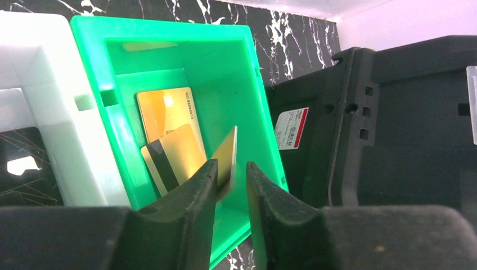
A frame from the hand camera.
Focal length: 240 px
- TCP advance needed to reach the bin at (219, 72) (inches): 3.4
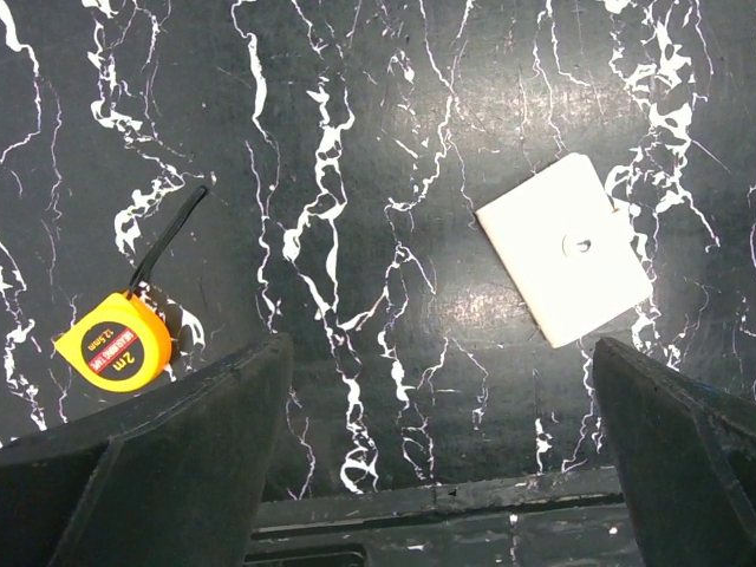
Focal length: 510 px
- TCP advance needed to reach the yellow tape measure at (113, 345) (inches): 3.8
